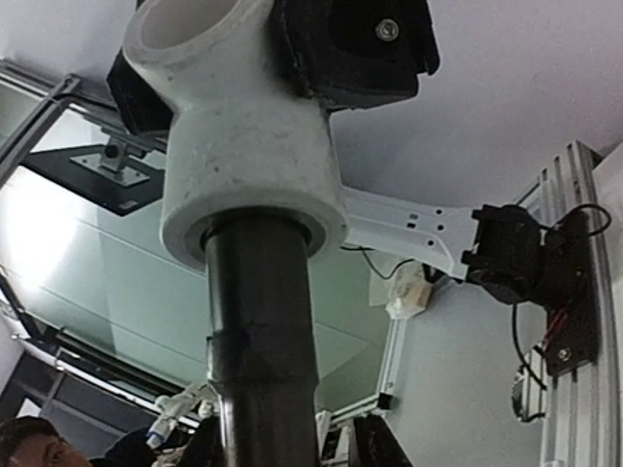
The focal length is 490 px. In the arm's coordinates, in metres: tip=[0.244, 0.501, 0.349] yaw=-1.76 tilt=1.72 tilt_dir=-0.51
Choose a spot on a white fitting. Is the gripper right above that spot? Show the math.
White fitting: pixel (245, 125)
Going straight down, the gripper lands: right of the image
Offset right in the image ~ 0.053 m (as if seen from straight overhead; perspective puts the point's pixel left of the landing spot)
Offset up in the image ~ 0.003 m
Image right, in the arm's axes = (cos(yaw), sin(yaw)) = (cos(-1.76), sin(-1.76)) = (-0.188, -0.982)
Image up, in the arm's axes = (-sin(yaw), cos(yaw)) = (0.982, -0.188)
Move = offset right * image right + offset up * image up = 0.053 * (-0.188, -0.982) + 0.003 * (0.982, -0.188) = (-0.007, -0.053) m
Goal = tip + move = (0.244, 0.501) + (-0.007, -0.053) = (0.237, 0.448) m
Distance to move = sqrt((-0.007)**2 + (-0.053)**2) = 0.053 m
Lined up (within 0.02 m)? 0.053 >= 0.02, so no
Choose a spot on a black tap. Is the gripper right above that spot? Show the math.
Black tap: pixel (260, 349)
Going straight down, the gripper lands: right of the image
Offset right in the image ~ 0.023 m (as if seen from straight overhead; perspective puts the point's pixel left of the landing spot)
Offset up in the image ~ -0.018 m
Image right, in the arm's axes = (cos(yaw), sin(yaw)) = (cos(-1.76), sin(-1.76)) = (-0.188, -0.982)
Image up, in the arm's axes = (-sin(yaw), cos(yaw)) = (0.982, -0.188)
Move = offset right * image right + offset up * image up = 0.023 * (-0.188, -0.982) + (-0.018) * (0.982, -0.188) = (-0.022, -0.019) m
Goal = tip + move = (0.244, 0.501) + (-0.022, -0.019) = (0.222, 0.482) m
Distance to move = sqrt((-0.022)**2 + (-0.019)**2) = 0.029 m
Lined up (within 0.02 m)? 0.029 >= 0.02, so no
